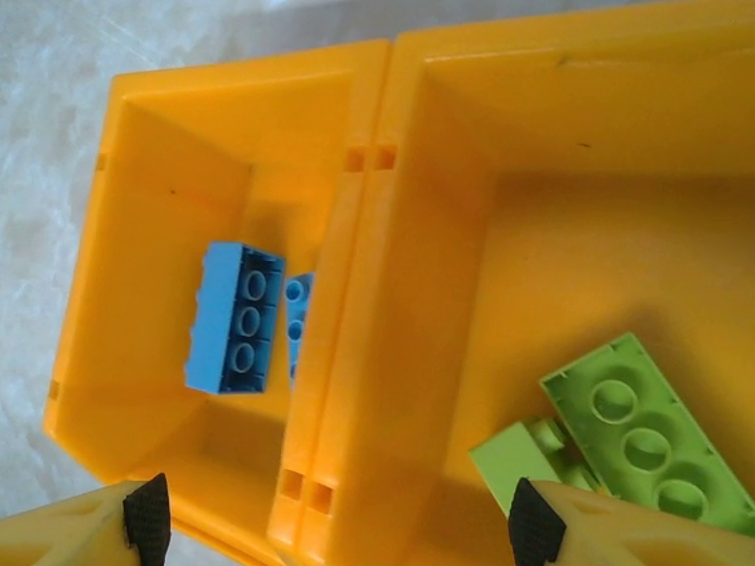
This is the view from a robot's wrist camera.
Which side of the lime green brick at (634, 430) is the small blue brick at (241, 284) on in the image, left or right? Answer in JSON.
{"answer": "left"}
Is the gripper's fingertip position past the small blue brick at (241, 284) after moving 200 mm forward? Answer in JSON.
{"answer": true}
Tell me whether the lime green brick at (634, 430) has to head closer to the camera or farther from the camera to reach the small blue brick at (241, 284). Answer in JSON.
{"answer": "farther"}
